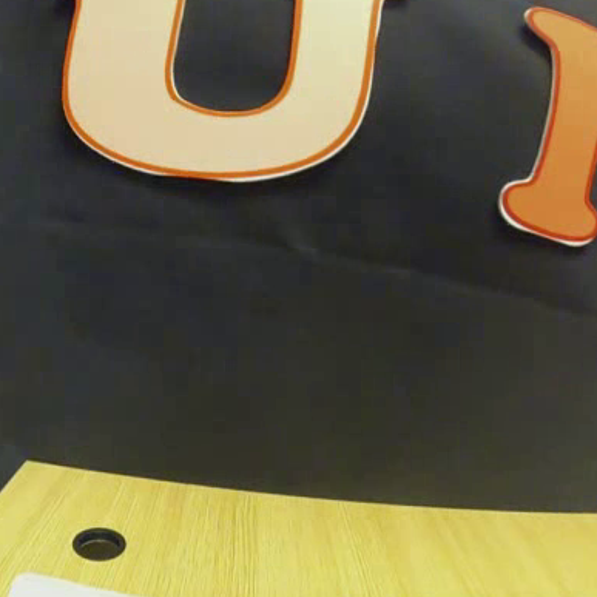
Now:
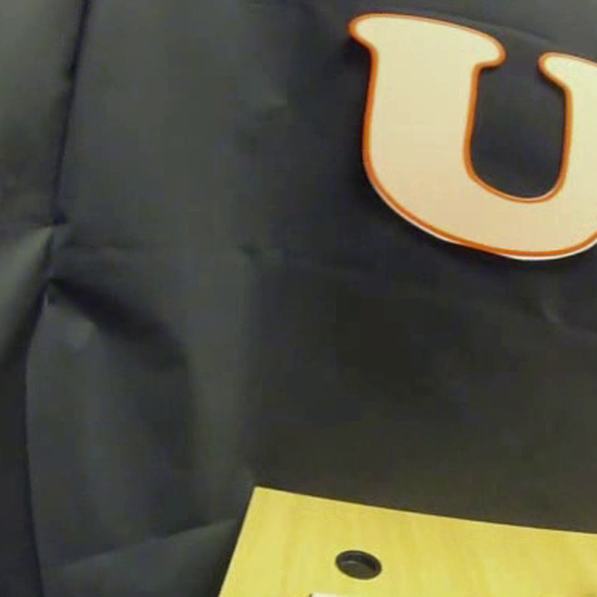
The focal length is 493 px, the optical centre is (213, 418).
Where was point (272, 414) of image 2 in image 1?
[2, 383]
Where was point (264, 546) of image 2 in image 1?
[3, 524]
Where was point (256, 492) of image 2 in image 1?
[24, 467]
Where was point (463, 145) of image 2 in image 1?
[166, 68]
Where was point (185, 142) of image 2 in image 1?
out of view
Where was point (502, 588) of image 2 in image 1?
[271, 571]
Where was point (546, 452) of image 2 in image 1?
[321, 410]
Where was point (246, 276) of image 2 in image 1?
out of view
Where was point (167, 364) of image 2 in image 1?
out of view
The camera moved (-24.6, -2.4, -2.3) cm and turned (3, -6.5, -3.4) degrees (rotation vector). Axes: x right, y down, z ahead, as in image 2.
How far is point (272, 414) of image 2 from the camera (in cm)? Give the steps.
In image 1: (2, 383)
Lens distortion: too large to triangulate
Depth by eye ≈ 57.4 cm
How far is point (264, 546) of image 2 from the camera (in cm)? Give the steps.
In image 1: (3, 524)
Lens distortion: too large to triangulate
Depth by eye ≈ 55.3 cm
